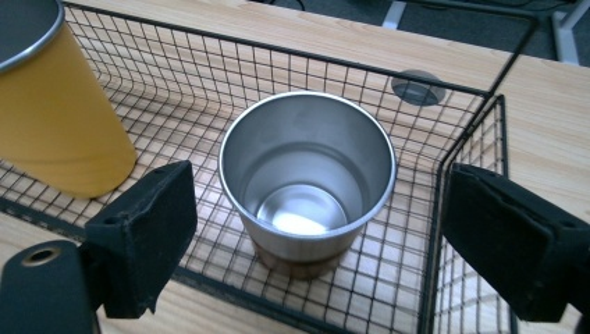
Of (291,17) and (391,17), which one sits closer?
(291,17)

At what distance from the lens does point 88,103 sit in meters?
0.172

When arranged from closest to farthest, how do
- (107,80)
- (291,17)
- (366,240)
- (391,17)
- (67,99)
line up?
(67,99) → (366,240) → (107,80) → (291,17) → (391,17)

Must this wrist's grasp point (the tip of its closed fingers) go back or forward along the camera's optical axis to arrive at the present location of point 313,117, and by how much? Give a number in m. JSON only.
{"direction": "forward", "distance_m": 0.057}

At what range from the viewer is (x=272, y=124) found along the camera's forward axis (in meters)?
0.169

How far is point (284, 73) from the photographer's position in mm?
293

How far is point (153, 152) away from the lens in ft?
0.792

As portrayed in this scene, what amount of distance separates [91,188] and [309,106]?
0.530ft

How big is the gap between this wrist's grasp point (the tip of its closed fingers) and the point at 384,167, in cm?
4.6

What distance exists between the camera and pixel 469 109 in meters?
0.264

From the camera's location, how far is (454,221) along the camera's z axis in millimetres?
88

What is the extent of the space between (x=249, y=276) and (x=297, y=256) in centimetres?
6.1

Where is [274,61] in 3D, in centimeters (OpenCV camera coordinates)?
(-1.9, -10.6, 30.2)

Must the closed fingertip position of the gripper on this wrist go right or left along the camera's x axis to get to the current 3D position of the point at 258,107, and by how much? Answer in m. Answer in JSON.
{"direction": "left", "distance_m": 0.027}

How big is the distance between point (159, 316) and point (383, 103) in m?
0.235

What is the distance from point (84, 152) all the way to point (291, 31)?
23.9 cm

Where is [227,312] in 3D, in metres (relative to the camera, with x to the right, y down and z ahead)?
(-0.039, 0.086, 0.178)

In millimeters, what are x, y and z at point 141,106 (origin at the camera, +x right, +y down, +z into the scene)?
(-137, -55, 271)

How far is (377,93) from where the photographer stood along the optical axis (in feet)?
0.908

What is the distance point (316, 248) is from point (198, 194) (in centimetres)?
12.1

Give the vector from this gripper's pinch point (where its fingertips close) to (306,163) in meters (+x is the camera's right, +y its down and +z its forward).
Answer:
(0.000, -0.011, 0.087)

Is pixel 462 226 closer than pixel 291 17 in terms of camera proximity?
Yes

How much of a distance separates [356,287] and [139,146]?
197mm

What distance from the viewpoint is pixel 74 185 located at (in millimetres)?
199

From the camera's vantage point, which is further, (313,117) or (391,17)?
(391,17)

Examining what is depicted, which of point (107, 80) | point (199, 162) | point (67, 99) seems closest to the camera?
point (67, 99)

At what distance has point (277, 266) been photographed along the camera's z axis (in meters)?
0.170
